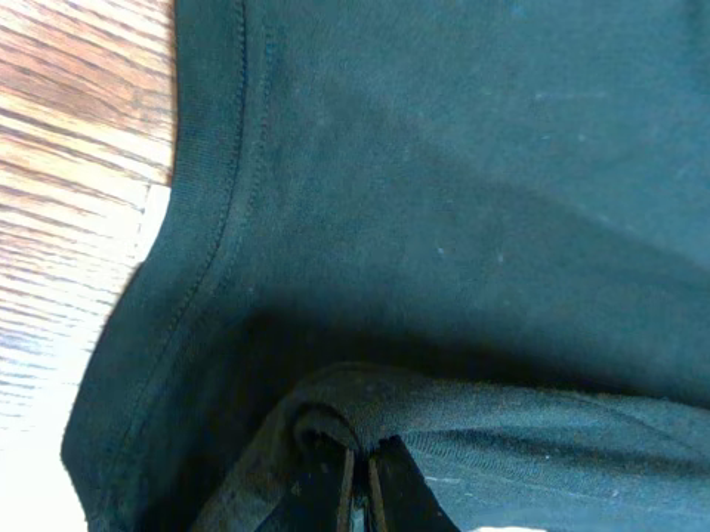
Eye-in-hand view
Q: At what distance from the camera does point (167, 495) appear?
A: 17.6 cm
Q: Which one is closer to the lens, point (687, 481) or point (429, 157), in this image?
A: point (429, 157)
Q: Tell me the distance from the viewpoint to point (77, 494).
A: 16.7 cm
Q: Check: point (406, 36) nearer than 7 cm to camera? (Y/N)
A: N
Q: Which is closer to where the photo was taken from, point (568, 197) or point (68, 414)?
A: point (68, 414)
